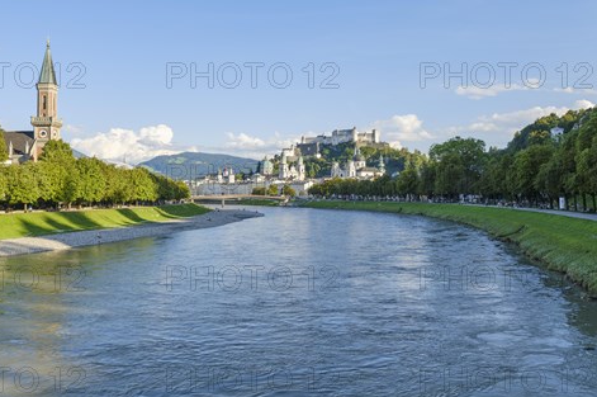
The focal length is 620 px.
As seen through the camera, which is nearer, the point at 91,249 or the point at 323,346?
the point at 323,346

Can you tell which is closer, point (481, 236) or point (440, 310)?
point (440, 310)

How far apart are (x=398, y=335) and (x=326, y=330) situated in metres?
2.95

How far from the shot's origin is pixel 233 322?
88.5ft

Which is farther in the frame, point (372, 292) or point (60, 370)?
point (372, 292)

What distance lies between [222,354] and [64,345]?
6.23 metres

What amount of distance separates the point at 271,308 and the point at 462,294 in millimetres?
11069

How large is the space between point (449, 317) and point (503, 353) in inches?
234

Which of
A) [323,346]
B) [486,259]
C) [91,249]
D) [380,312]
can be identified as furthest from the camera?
[91,249]

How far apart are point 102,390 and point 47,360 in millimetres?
4189

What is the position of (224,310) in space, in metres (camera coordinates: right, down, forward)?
(-3.55, 5.39, 29.96)

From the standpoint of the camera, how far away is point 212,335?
2466 cm

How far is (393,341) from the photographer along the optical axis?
77.9 feet

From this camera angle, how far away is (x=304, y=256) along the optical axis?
5626 centimetres

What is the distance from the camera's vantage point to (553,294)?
33398 millimetres

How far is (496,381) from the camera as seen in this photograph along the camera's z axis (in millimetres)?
18972

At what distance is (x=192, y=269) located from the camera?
153ft

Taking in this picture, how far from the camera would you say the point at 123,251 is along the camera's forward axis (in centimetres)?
6075

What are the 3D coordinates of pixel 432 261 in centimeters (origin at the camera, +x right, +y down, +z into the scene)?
(1077, 509, 5005)

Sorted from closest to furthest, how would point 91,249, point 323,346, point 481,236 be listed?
1. point 323,346
2. point 91,249
3. point 481,236

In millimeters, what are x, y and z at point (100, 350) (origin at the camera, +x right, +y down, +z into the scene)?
(-7215, 5552, 22547)

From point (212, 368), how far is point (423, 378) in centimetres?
678

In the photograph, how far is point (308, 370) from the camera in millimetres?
19974
